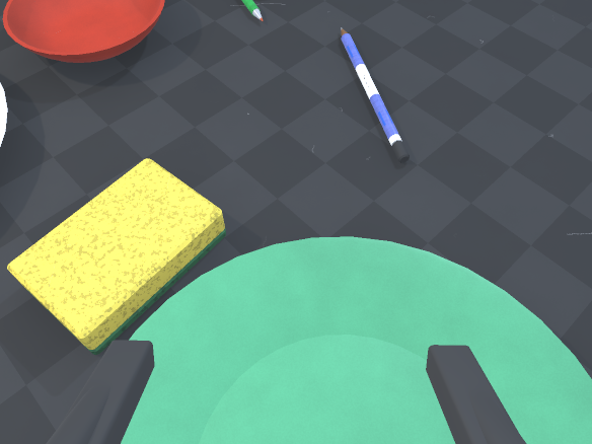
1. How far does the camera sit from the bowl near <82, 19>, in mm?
417
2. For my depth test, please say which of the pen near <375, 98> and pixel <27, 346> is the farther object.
pen near <375, 98>
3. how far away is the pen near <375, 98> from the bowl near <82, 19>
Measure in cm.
24
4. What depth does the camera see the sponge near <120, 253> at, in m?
0.27
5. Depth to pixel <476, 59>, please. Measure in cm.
40
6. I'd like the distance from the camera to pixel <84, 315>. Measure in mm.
250
